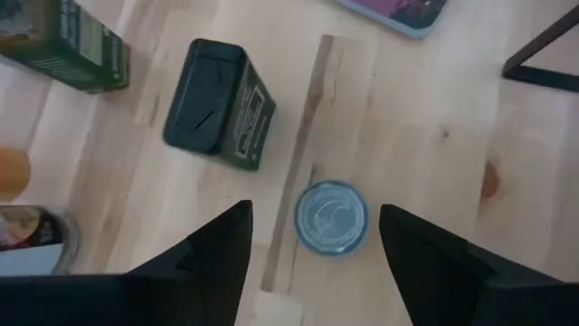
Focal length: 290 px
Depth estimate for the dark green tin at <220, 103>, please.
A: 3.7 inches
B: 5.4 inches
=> B: 5.4 inches
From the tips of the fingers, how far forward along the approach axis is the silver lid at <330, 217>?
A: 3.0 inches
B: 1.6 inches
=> A: 3.0 inches
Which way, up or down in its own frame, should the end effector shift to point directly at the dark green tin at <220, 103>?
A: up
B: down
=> A: up
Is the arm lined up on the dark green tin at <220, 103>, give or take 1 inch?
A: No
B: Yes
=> A: No
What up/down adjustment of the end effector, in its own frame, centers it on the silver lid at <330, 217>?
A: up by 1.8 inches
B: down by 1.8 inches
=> B: down by 1.8 inches
